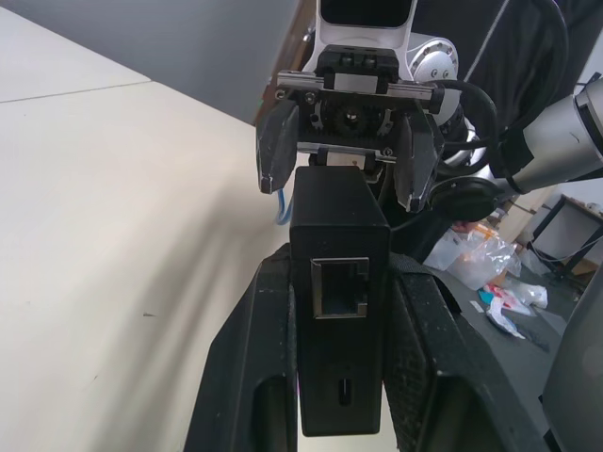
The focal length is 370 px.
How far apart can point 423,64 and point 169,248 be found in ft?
0.74

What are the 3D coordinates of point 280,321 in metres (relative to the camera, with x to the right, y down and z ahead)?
(-0.004, 0.017, 0.066)

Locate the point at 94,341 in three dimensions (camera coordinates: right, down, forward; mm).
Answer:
(-104, 57, 184)

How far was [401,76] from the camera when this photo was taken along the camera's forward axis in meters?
0.19

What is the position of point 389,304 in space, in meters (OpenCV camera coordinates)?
(0.018, 0.016, 0.078)

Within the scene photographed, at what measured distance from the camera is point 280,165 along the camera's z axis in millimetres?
133

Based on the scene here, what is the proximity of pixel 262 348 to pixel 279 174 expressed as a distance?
0.08 metres

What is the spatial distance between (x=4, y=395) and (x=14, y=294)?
0.06m

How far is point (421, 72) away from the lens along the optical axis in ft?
0.87

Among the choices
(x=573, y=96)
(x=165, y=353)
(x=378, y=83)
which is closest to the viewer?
(x=378, y=83)

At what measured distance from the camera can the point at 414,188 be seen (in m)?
0.12

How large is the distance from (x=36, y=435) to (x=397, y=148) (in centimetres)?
18.5

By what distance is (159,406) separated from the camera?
6.78 inches

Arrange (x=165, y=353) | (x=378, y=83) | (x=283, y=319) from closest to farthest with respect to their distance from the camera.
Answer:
(x=283, y=319) < (x=378, y=83) < (x=165, y=353)

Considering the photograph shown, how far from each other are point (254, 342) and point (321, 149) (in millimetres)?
131

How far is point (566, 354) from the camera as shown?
1.163ft

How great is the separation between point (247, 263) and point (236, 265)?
0.01 metres

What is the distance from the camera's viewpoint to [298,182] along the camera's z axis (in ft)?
0.34

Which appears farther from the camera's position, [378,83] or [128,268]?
[128,268]

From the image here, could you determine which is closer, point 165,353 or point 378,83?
point 378,83

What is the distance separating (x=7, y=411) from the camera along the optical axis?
14.4 centimetres

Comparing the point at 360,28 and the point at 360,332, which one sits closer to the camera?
the point at 360,332

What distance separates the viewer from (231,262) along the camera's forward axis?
291 millimetres
